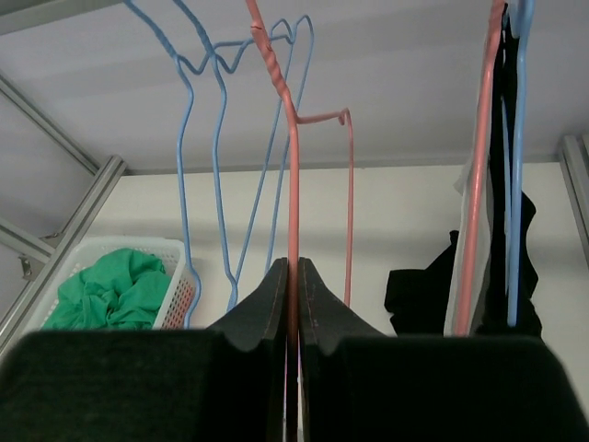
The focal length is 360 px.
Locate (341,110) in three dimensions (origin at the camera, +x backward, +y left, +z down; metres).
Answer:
(-0.646, -0.084, -0.208)

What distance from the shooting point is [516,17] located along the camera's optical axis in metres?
0.179

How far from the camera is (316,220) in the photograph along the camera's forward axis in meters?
0.680

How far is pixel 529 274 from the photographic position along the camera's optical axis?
498mm

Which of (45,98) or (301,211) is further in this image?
(45,98)

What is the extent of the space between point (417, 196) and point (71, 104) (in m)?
0.770

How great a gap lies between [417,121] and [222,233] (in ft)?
1.365

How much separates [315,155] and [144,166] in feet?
1.561

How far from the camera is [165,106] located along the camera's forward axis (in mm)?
738

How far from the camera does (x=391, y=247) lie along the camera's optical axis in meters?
0.603

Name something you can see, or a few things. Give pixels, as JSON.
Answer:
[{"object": "pink hanger wire", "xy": [292, 166]}]

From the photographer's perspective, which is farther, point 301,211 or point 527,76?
point 301,211

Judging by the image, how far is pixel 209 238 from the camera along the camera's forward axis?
0.733 metres

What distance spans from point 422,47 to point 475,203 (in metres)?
0.437

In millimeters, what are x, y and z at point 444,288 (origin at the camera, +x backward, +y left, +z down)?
(-519, -217, 91)

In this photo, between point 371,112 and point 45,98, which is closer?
point 371,112

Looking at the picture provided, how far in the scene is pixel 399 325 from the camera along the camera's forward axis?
51.8 cm

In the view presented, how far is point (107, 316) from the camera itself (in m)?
0.554
